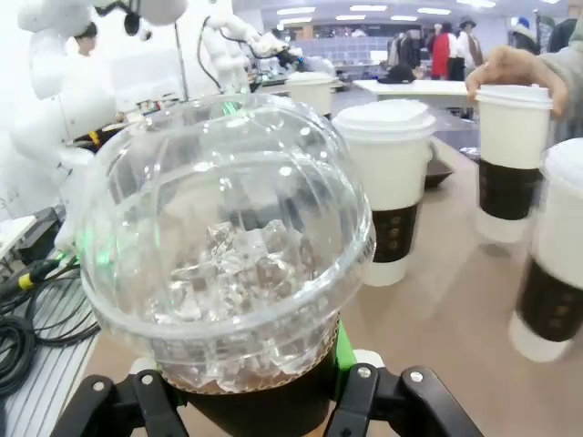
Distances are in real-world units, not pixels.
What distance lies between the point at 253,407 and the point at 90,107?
693 mm

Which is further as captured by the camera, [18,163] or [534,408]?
[18,163]

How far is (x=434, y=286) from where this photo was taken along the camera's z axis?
0.31 metres

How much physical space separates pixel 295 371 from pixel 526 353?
0.777 feet

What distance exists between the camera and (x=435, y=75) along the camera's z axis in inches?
200.10

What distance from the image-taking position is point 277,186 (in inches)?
3.78

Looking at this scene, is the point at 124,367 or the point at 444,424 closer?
the point at 444,424

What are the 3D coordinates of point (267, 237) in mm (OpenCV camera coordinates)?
(-7, 3, 94)

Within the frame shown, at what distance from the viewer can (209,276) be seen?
9.0 centimetres

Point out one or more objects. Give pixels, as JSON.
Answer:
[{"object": "clear dome-lidded coffee", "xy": [228, 246]}]

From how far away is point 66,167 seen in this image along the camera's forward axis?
56.1 cm

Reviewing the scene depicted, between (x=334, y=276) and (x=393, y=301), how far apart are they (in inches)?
9.25

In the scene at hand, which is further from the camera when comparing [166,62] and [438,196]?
[166,62]

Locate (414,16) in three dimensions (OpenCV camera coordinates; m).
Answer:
(2.392, -4.088, 5.221)

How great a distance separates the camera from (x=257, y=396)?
0.10 m

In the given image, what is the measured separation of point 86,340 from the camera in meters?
0.48

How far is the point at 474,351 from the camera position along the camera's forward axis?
23.6 centimetres

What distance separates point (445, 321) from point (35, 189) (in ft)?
10.02
